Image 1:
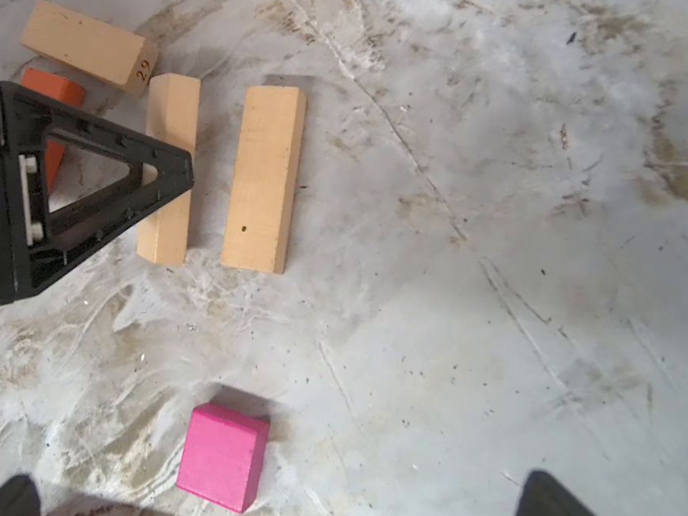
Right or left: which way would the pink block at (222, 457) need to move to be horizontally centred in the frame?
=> right
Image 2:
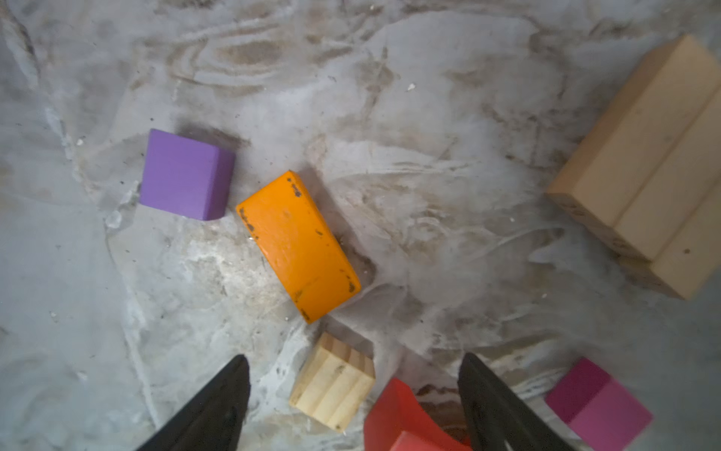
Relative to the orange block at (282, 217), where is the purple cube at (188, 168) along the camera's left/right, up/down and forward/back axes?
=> 3.7 cm to the left, 1.9 cm up, 0.4 cm back
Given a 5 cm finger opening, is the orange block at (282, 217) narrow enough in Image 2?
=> yes
